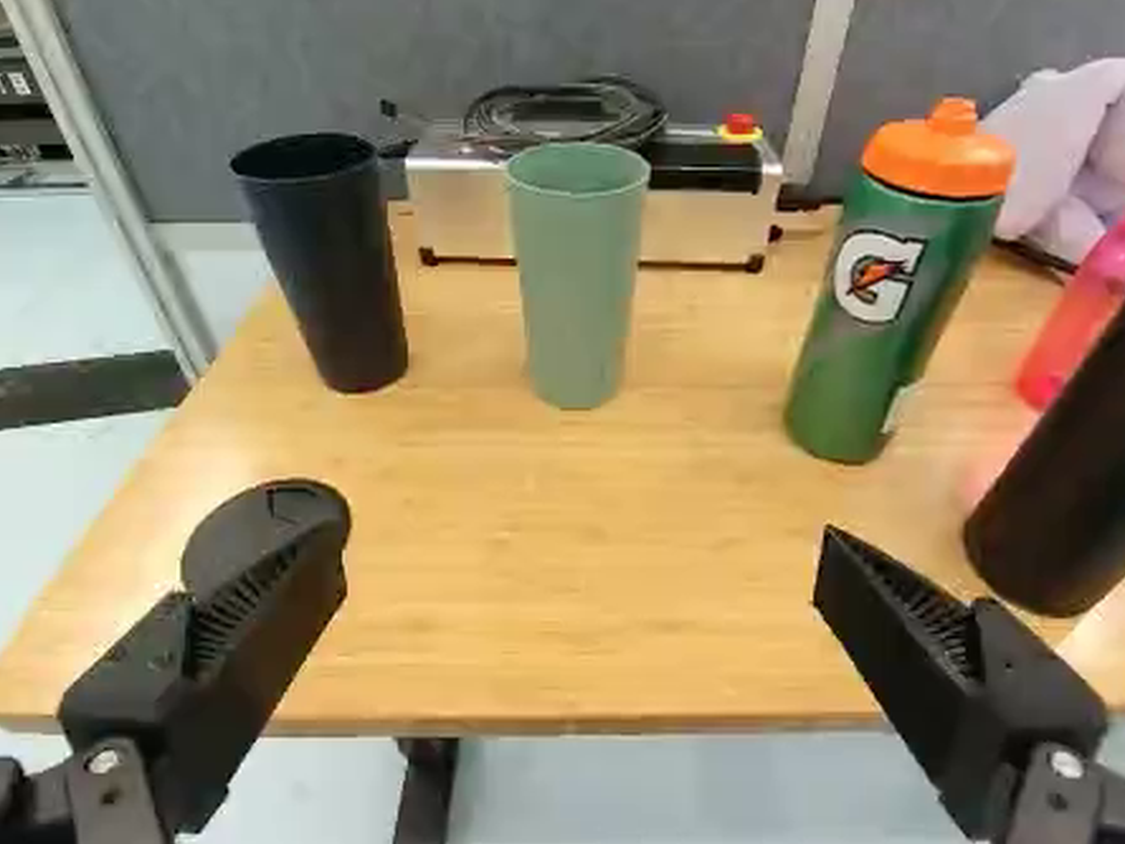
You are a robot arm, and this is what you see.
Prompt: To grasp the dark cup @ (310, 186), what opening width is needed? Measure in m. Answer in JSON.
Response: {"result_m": 0.075}

